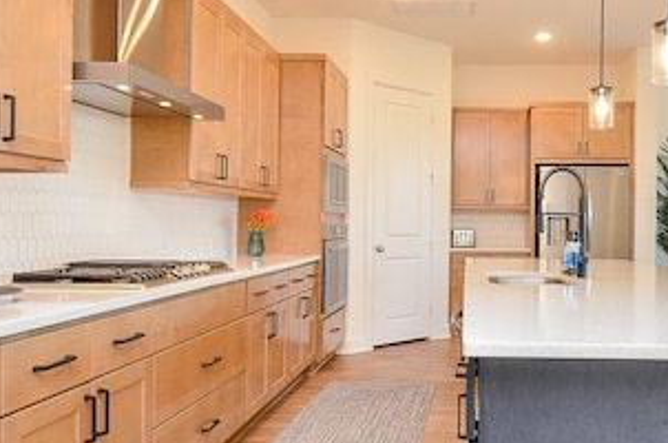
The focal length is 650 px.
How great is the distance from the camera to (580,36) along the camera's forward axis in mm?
5872

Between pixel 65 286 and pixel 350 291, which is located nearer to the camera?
pixel 65 286

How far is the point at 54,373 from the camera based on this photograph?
1847mm

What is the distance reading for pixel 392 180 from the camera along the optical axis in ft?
19.6

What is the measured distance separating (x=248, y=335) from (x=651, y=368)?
240 centimetres

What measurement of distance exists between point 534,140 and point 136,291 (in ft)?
16.6

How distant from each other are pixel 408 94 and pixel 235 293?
3.52m

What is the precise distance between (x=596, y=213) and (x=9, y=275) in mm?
5199

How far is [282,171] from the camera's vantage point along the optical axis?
496cm

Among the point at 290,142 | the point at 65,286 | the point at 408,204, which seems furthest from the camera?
the point at 408,204

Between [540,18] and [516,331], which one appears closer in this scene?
[516,331]

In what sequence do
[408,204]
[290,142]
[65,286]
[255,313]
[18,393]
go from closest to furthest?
[18,393], [65,286], [255,313], [290,142], [408,204]

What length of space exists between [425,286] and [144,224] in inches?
125

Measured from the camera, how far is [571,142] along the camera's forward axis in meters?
6.35

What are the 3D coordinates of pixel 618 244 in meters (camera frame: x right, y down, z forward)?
(2.85, 0.23, 6.10)

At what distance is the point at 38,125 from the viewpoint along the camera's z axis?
2264 mm

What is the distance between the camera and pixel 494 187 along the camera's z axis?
6719mm

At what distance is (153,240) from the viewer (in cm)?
382

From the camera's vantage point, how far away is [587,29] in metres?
5.65

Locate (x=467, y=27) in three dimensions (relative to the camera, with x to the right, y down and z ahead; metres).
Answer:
(1.24, -1.76, 5.83)

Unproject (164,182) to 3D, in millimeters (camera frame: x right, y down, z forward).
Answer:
(-809, -190, 3498)

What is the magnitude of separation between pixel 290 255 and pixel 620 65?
4221 mm

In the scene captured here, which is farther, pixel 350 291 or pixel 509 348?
pixel 350 291
